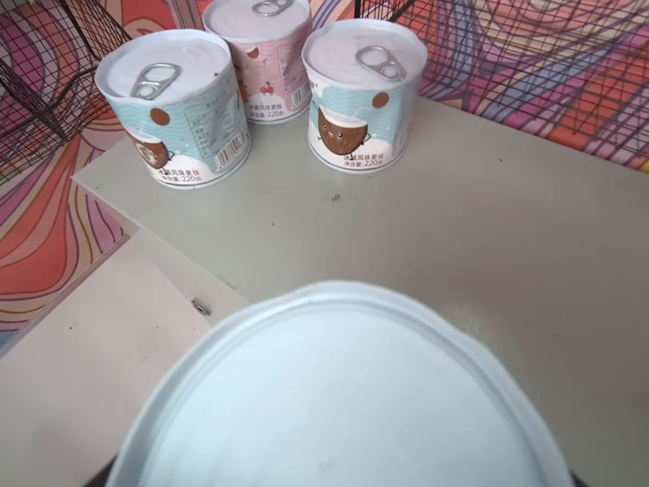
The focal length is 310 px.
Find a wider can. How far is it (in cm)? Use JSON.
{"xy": [168, 82], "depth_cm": 17.2}
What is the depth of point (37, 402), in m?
0.452
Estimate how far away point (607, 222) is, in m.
0.190
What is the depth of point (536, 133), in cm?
41.2
